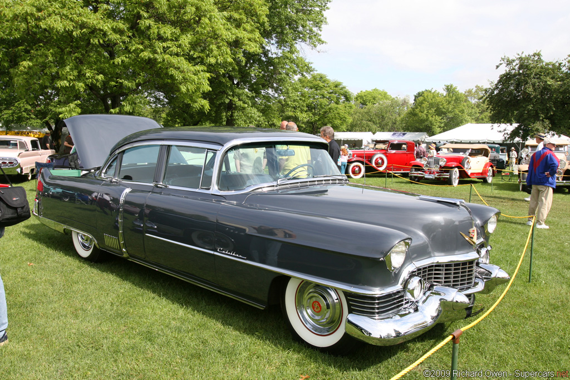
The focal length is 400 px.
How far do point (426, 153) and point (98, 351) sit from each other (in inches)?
840

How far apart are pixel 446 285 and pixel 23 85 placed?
1455cm

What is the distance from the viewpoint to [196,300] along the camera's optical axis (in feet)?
13.6

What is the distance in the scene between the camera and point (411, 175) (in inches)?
720

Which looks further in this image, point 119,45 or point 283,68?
point 283,68

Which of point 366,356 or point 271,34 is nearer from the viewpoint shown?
point 366,356

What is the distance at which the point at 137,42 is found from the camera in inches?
560

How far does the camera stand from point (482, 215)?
3771mm

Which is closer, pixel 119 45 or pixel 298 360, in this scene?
pixel 298 360

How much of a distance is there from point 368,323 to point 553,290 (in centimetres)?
310

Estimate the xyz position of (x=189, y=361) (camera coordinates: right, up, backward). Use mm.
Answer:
(-722, -1297, -3062)

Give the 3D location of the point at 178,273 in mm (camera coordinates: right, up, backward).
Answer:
(-1050, -826, -4008)

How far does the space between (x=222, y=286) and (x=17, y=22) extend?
41.9ft

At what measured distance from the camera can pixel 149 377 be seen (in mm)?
2877

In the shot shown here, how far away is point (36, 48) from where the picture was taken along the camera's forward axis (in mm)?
13336

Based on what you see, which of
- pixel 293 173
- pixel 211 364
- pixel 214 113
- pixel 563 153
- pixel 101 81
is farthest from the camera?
pixel 214 113

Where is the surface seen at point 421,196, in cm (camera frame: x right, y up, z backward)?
(128, -6, -381)

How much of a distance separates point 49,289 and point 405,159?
18432mm

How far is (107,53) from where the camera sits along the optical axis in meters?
14.9

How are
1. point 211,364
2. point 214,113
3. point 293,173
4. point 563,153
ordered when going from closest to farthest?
1. point 211,364
2. point 293,173
3. point 563,153
4. point 214,113

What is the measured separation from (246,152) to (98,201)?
2062 mm

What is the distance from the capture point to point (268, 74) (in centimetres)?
2447

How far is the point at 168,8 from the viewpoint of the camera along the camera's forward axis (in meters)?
14.5
